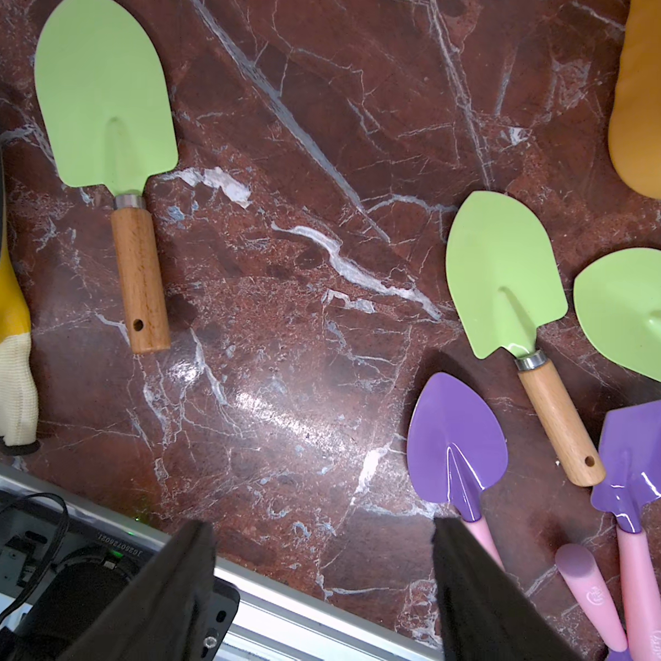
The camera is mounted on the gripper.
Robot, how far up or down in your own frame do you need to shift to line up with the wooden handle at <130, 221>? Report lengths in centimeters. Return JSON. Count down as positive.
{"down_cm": -4.3}

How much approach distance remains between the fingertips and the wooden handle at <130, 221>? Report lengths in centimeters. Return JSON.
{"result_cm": 15.6}

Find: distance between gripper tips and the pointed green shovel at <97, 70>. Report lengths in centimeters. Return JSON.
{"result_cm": 26.0}

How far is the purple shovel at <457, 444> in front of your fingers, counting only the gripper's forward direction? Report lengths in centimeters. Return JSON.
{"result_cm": 13.7}

